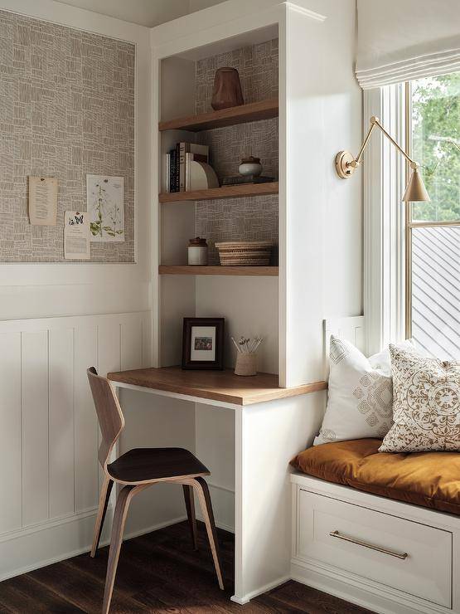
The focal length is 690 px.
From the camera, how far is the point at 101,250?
3.16 meters

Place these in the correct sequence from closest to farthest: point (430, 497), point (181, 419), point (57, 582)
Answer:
1. point (430, 497)
2. point (57, 582)
3. point (181, 419)

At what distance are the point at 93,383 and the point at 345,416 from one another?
1037 mm

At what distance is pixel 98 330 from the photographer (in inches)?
124

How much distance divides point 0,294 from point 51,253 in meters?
0.30

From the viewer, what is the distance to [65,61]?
301 cm

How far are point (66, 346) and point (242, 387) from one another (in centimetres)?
81

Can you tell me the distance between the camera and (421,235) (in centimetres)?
307

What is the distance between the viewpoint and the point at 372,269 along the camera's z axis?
10.3 feet

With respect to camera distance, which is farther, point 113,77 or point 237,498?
point 113,77

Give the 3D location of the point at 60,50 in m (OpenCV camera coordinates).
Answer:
(-0.73, -1.11, 2.99)

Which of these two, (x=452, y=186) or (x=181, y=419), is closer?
(x=452, y=186)

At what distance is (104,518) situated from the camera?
3.08 meters

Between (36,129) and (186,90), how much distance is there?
0.86 m

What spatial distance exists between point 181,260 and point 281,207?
840 millimetres

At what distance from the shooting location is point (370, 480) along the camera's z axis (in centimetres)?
250

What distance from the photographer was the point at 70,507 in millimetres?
3070

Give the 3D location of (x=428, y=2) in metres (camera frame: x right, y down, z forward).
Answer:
(0.82, -1.26, 2.85)

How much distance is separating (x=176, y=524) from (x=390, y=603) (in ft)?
4.22

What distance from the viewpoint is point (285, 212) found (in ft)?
9.08

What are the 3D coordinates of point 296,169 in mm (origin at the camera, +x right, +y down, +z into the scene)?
(270, -558, 2807)

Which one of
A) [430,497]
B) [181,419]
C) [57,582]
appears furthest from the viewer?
[181,419]
